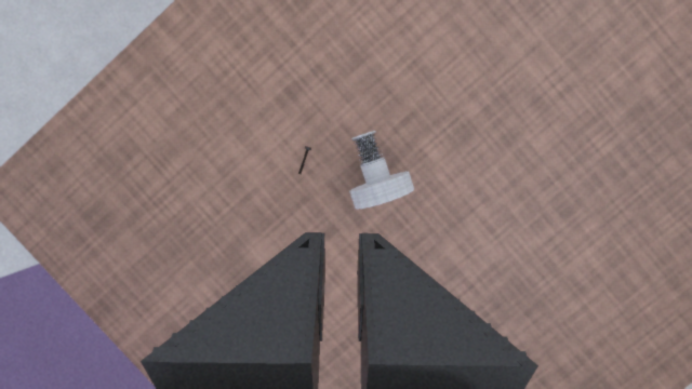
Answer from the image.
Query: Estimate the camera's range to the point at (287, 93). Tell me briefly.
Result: 37.9 centimeters.
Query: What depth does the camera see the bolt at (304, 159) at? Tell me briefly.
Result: Roughly 38.0 centimeters from the viewpoint.
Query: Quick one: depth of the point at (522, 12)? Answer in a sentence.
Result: It's roughly 36.7 centimeters from the lens.
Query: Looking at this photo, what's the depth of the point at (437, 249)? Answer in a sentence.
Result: The depth is 38.8 centimeters.
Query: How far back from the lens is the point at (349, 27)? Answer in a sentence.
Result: I'd estimate 37.2 centimeters.
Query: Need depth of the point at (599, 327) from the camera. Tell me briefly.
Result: 39.1 centimeters, roughly.
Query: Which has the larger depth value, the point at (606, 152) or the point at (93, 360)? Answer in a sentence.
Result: My answer is the point at (93, 360).
